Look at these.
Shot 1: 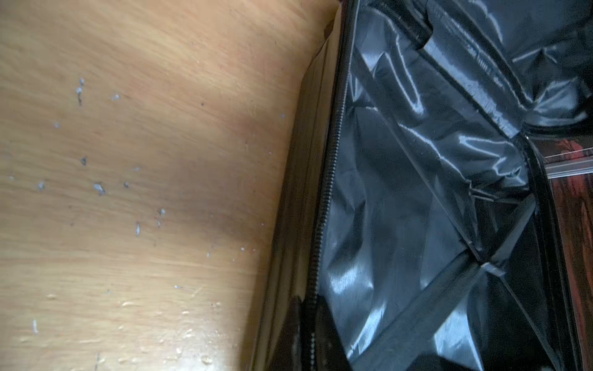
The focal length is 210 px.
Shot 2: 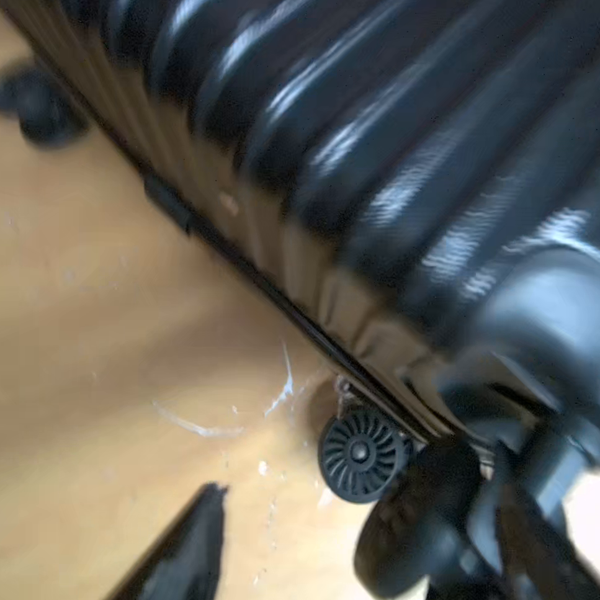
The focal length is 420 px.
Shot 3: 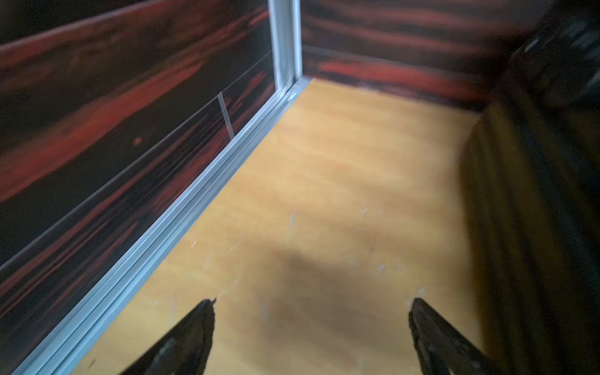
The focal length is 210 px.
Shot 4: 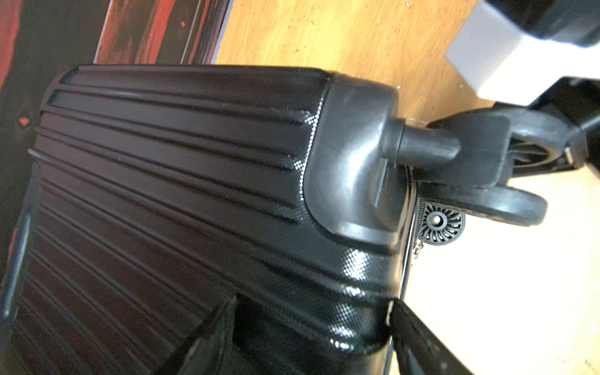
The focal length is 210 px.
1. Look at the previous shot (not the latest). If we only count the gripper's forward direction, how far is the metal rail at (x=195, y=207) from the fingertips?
about 17.4 cm
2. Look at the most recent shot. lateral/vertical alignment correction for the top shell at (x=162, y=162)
left 8.3 cm, up 4.5 cm
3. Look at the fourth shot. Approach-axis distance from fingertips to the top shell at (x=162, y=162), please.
about 5.3 cm
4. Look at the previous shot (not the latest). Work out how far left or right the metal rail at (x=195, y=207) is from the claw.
left 14.2 cm
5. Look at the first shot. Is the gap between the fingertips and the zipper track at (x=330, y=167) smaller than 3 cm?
no
